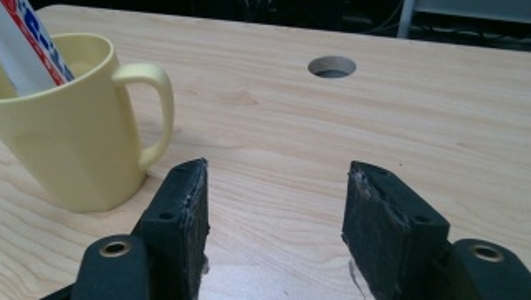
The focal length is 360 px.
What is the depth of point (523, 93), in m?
0.312
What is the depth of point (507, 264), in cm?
6.4
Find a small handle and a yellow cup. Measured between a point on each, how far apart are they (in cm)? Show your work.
Small handle: pixel (141, 73), depth ≈ 21.4 cm
Yellow cup: pixel (66, 130), depth ≈ 20.4 cm
Difference across the image ≈ 5.3 cm
Depth difference = 21.4 − 20.4 = 1.0 cm
Total distance = √(difference across the image² + depth difference²) = √(5.3² + 1.0²) = 5.4 cm
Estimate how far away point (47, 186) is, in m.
0.240
